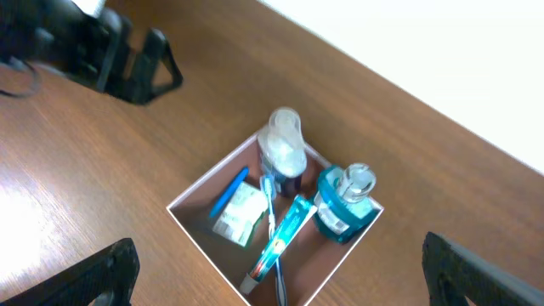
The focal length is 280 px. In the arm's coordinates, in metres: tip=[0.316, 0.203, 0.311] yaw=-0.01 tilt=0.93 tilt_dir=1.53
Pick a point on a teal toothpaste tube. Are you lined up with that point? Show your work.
Teal toothpaste tube: pixel (303, 209)
Where the gripper would land if it went straight down: (260, 289)
Error right in the image ~ 0.056 m
Error up in the image ~ 0.098 m
Image right, in the arm's axes = (cos(yaw), sin(yaw)) = (cos(-0.01), sin(-0.01)) = (1.000, -0.010)
Image up, in the arm's axes = (-sin(yaw), cos(yaw)) = (0.010, 1.000)
Move = error right * image right + error up * image up = 0.056 * (1.000, -0.010) + 0.098 * (0.010, 1.000) = (0.057, 0.097) m
Target = tip + move = (0.316, 0.203) + (0.057, 0.097) = (0.373, 0.300) m
Distance to move = sqrt(0.057**2 + 0.097**2) = 0.113 m
Lined up (within 0.02 m)? 0.113 >= 0.02, so no
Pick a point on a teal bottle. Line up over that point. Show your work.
Teal bottle: pixel (346, 211)
Where the gripper would land if it went straight down: (260, 289)
Error right in the image ~ 0.093 m
Error up in the image ~ 0.075 m
Image right, in the arm's axes = (cos(yaw), sin(yaw)) = (cos(-0.01), sin(-0.01)) = (1.000, -0.010)
Image up, in the arm's axes = (-sin(yaw), cos(yaw)) = (0.010, 1.000)
Move = error right * image right + error up * image up = 0.093 * (1.000, -0.010) + 0.075 * (0.010, 1.000) = (0.094, 0.074) m
Target = tip + move = (0.316, 0.203) + (0.094, 0.074) = (0.410, 0.277) m
Distance to move = sqrt(0.094**2 + 0.074**2) = 0.120 m
Lined up to begin with (within 0.02 m)? 0.120 >= 0.02, so no
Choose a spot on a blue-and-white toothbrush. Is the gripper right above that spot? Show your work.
Blue-and-white toothbrush: pixel (267, 178)
Where the gripper would land if it went straight down: (260, 289)
Error right in the image ~ 0.007 m
Error up in the image ~ 0.143 m
Image right, in the arm's axes = (cos(yaw), sin(yaw)) = (cos(-0.01), sin(-0.01)) = (1.000, -0.010)
Image up, in the arm's axes = (-sin(yaw), cos(yaw)) = (0.010, 1.000)
Move = error right * image right + error up * image up = 0.007 * (1.000, -0.010) + 0.143 * (0.010, 1.000) = (0.008, 0.143) m
Target = tip + move = (0.316, 0.203) + (0.008, 0.143) = (0.324, 0.346) m
Distance to move = sqrt(0.008**2 + 0.143**2) = 0.143 m
Lined up (within 0.02 m)? 0.143 >= 0.02, so no
